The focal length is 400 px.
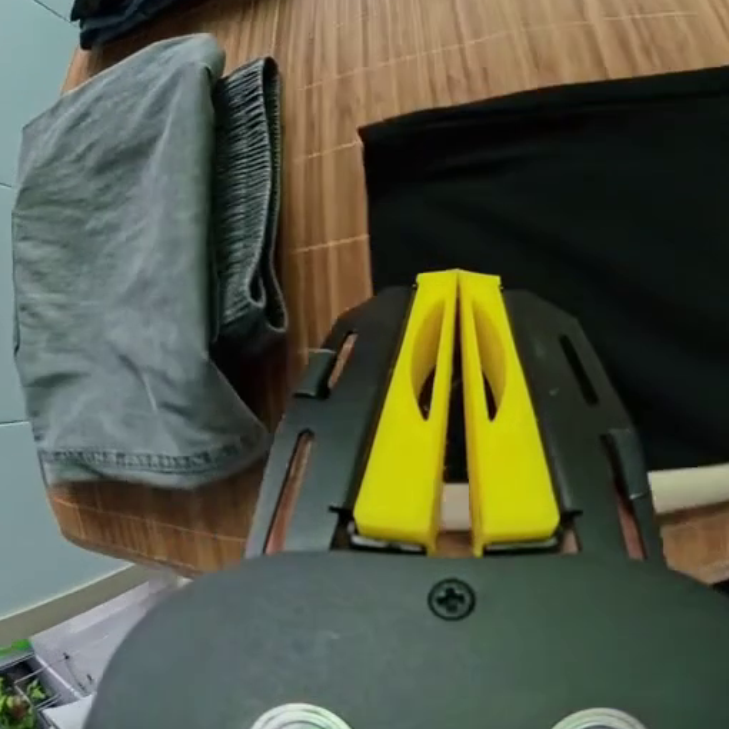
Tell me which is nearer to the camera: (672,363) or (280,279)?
(672,363)

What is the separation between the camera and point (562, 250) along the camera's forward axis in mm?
209

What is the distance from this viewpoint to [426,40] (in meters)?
0.238

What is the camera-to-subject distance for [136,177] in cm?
28.1

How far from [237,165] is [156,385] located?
168mm

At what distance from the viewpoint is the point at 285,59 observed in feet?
0.944

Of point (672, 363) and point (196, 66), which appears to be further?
point (196, 66)

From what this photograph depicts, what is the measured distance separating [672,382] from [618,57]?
226 millimetres

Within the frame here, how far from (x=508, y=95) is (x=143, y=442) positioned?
371 millimetres

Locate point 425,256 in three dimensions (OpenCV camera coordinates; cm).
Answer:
(3.7, -6.8, 24.5)

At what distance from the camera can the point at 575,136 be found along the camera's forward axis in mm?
201

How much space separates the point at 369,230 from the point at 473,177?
0.079m

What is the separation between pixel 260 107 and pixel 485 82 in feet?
0.554

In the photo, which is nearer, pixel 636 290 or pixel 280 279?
pixel 636 290

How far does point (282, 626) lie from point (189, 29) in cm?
53.5

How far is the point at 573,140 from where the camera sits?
0.202 metres

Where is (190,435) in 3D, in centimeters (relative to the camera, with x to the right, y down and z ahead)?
(-12.1, 5.1, 27.2)

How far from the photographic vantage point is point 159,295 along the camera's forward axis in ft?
0.850

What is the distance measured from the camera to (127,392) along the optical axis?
1.021 feet

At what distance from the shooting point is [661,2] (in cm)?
16.0

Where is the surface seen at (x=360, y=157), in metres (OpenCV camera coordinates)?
(-0.007, -0.145, 0.263)
